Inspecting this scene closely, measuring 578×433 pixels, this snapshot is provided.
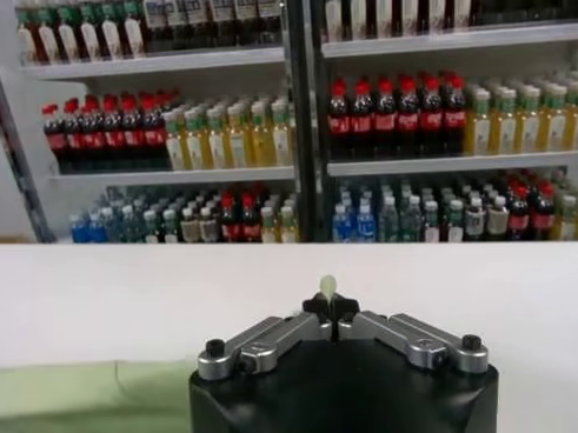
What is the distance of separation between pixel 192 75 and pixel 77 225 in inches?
27.84

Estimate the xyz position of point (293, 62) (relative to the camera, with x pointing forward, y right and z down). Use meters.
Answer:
(1.085, 0.015, -0.424)

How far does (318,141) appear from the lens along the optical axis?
1.17 metres

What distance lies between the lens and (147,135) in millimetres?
1350

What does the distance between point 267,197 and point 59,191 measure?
2.541ft

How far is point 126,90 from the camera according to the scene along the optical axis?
1612 millimetres

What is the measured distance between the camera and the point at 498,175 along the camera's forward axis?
4.450ft

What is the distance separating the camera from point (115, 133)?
4.481ft

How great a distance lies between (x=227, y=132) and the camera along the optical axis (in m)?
1.31

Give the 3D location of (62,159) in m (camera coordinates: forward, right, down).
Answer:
(1.452, -0.799, -0.202)

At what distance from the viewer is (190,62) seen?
4.011 ft

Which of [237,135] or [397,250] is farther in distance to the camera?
[237,135]

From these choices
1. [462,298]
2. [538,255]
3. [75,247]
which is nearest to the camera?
[462,298]

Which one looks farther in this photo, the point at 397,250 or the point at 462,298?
the point at 397,250

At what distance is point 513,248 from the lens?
49.3cm

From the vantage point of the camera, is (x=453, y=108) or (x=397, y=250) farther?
(x=453, y=108)

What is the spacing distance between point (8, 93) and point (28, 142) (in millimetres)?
161

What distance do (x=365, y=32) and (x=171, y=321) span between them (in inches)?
40.99

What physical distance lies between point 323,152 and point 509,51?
0.79 m

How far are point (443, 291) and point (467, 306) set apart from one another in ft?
0.11

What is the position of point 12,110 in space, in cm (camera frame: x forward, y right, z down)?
(134.7, -89.8, -34.6)

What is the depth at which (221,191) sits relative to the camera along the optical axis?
1.58 metres

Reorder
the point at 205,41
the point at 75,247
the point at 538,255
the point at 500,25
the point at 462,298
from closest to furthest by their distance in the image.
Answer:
the point at 462,298, the point at 538,255, the point at 75,247, the point at 500,25, the point at 205,41
